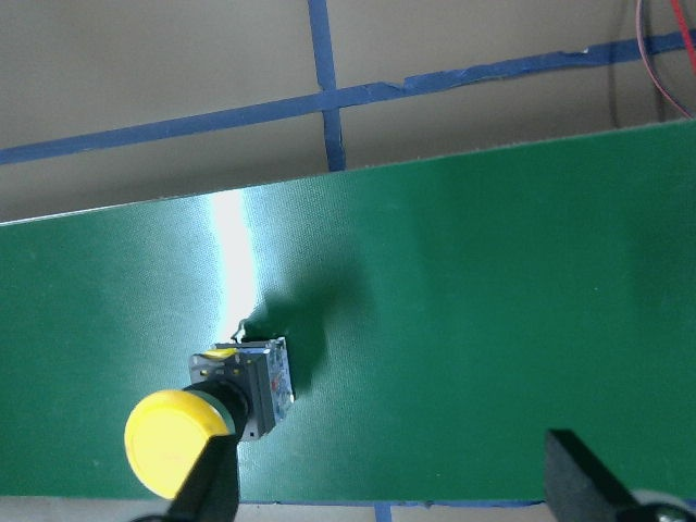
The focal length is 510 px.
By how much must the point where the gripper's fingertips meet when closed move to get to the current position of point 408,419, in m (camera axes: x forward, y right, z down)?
(0.064, 0.014, 0.012)

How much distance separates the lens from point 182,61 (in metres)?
0.29

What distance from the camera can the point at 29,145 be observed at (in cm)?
32.0

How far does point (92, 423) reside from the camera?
0.26 metres

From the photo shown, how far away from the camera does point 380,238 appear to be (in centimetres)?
21.3

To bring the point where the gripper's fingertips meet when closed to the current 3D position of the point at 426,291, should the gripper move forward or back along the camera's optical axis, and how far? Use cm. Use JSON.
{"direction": "forward", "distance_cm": 5.3}

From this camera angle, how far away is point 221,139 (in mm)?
291

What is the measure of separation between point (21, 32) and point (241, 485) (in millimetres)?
297

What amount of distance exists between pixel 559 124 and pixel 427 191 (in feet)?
0.31

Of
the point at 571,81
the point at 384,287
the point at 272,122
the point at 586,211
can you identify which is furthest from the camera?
the point at 272,122

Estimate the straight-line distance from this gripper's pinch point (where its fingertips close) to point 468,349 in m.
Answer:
0.07

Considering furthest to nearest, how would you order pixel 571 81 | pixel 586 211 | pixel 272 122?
pixel 272 122
pixel 571 81
pixel 586 211

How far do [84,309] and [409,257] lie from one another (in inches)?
6.48

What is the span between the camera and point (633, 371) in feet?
0.66

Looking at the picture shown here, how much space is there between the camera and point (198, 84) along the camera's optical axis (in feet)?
0.95

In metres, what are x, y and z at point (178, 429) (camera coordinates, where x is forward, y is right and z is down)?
(0.184, -0.062, 0.061)

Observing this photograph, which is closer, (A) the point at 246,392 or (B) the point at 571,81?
(A) the point at 246,392

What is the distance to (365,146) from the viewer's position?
274mm

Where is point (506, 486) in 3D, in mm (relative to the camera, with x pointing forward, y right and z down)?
(219, 68, 98)

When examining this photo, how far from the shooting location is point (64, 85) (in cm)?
30.7

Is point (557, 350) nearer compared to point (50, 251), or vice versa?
point (557, 350)

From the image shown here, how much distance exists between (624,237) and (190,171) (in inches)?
9.03

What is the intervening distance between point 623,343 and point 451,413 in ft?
0.25

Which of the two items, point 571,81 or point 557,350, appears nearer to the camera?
point 557,350

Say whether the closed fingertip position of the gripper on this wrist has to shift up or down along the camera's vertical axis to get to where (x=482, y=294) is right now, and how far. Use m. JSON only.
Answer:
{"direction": "up", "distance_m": 0.044}

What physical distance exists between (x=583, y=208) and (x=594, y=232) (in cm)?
1.0

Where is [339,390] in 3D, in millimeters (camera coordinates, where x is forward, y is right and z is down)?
(229, -5, 59)
